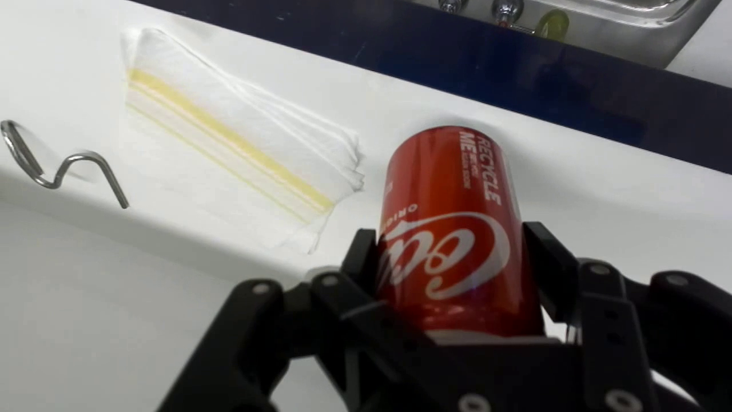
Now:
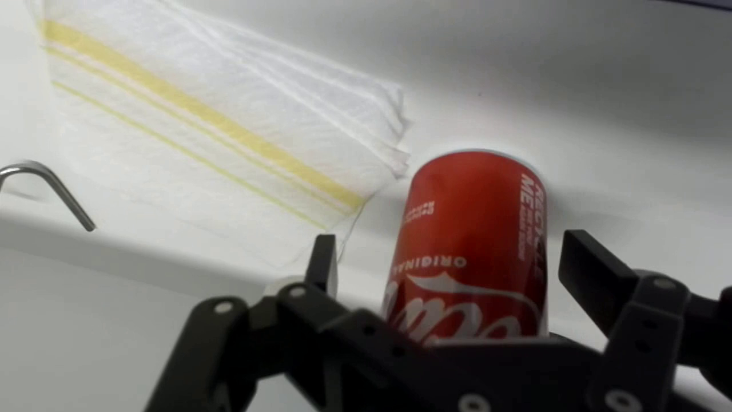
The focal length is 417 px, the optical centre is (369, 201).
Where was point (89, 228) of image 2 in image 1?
[124, 205]
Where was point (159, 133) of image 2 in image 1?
[194, 143]
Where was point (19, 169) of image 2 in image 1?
[82, 157]
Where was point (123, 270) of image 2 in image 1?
[143, 243]
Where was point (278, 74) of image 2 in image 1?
[280, 117]
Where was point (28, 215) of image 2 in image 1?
[75, 191]
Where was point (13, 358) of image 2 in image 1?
[50, 305]
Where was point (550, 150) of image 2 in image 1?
hidden
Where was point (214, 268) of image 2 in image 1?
[219, 247]
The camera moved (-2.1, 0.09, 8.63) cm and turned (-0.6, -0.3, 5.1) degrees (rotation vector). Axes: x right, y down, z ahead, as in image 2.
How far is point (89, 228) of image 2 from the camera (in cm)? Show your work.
In image 1: (124, 205)
Lens distortion: small
Corrected for the turn = (124, 205) rotated by (0.6, 0.3, -5.1) degrees = (128, 222)
Disparity in x = 128 - 89 = 39 px
Pixels from centre = 128 - 369 = -241 px
Depth = (focal length · move right - pixels from centre · move ahead) / disparity = (417 · (-2.1) - (-241) · 8.63) / 39 = (-875.7 - (-2079.83)) / 39 = 1204.13 / 39 = 30.9 cm
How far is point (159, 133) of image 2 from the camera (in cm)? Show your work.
In image 1: (194, 143)
Lens distortion: small
Corrected for the turn = (194, 143) rotated by (0.6, 0.3, -5.1) degrees = (192, 154)
Disparity in x = 192 - 159 = 33 px
Pixels from centre = 192 - 369 = -177 px
Depth = (focal length · move right - pixels from centre · move ahead) / disparity = (417 · (-2.1) - (-177) · 8.63) / 33 = (-875.7 - (-1527.51)) / 33 = 651.81 / 33 = 19.8 cm
